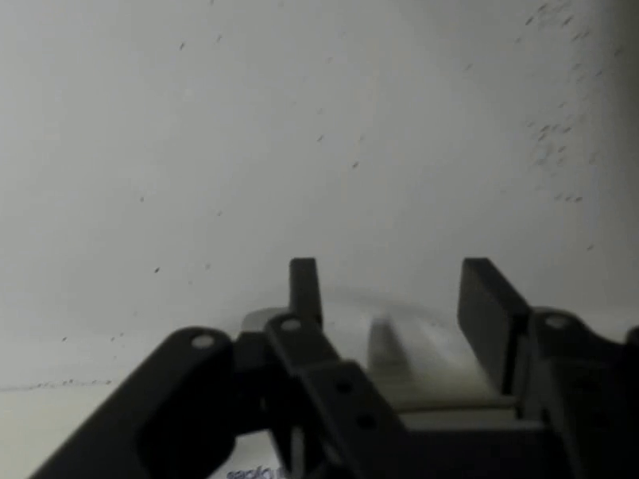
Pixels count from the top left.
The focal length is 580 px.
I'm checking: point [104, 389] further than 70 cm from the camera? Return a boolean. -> false
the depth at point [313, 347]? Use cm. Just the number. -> 11.8
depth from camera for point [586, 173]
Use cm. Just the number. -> 28.1
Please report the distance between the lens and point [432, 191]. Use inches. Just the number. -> 10.5
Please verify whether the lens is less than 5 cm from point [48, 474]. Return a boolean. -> false
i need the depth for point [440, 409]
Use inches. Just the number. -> 11.2
